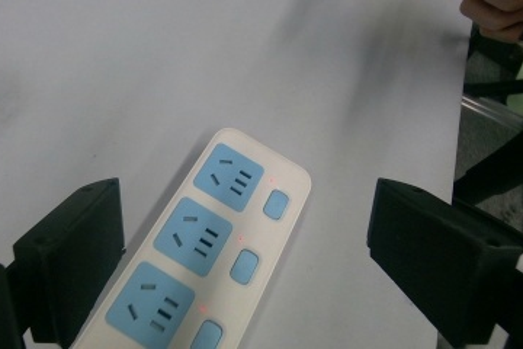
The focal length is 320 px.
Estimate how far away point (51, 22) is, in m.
0.245
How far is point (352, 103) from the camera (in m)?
0.264
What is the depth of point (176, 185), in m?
0.215
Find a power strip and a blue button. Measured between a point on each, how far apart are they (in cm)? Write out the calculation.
Power strip: pixel (182, 300), depth ≈ 16.4 cm
Blue button: pixel (244, 266), depth ≈ 17.4 cm
Difference across the image ≈ 3.6 cm
Depth difference = 17.4 − 16.4 = 1.0 cm
Straight-line distance = √(difference across the image² + depth difference²) = √(3.6² + 1.0²) = 3.7 cm
